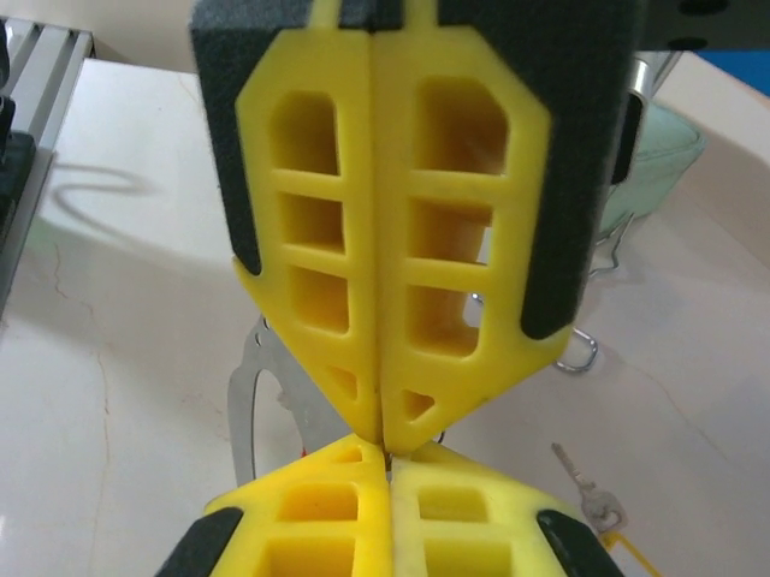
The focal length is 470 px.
(1) Looking at the gripper, is the loose key seen at (584, 487) off to its left or its right?
Solution: right
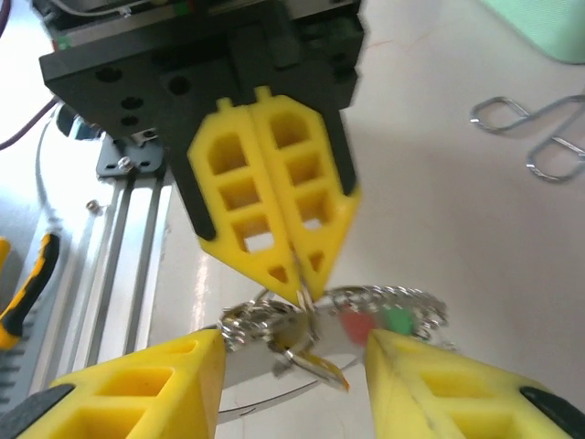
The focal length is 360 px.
(2) Looking at the gripper, is the forceps seen at (546, 112) off to its left or its right?
Solution: right
